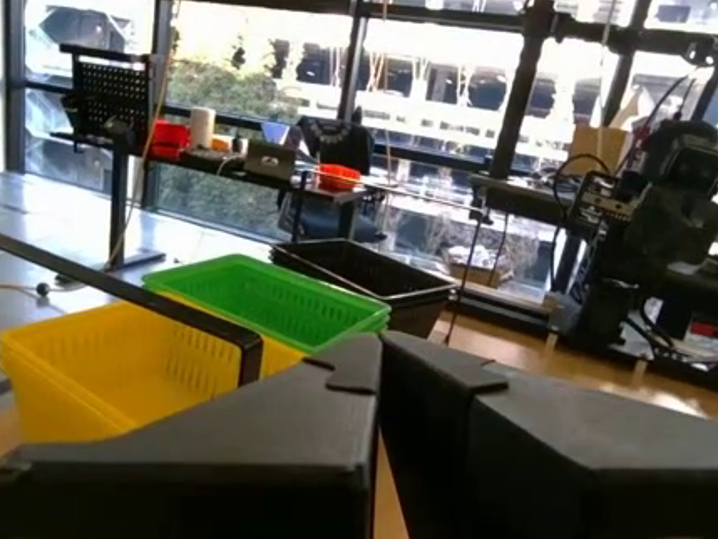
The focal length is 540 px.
The range from the camera to the surface at column 126, row 481 is 0.03 m.
Along the camera's viewing axis, the surface at column 208, row 123 is 2.64 m out.
In the real scene, the surface at column 126, row 481 and the surface at column 101, row 2 are separated by 4.31 m, point to point.
The Euclidean distance from the surface at column 64, row 365 to the surface at column 208, row 123 measures 2.51 m.
The front-to-back separation from the surface at column 92, row 245 back to the surface at column 101, row 2 is 0.66 m.
Judging by eye, the surface at column 14, row 29 is 3.74 m from the camera.
From the viewpoint of this photo, the surface at column 107, row 10 is 3.54 m away.
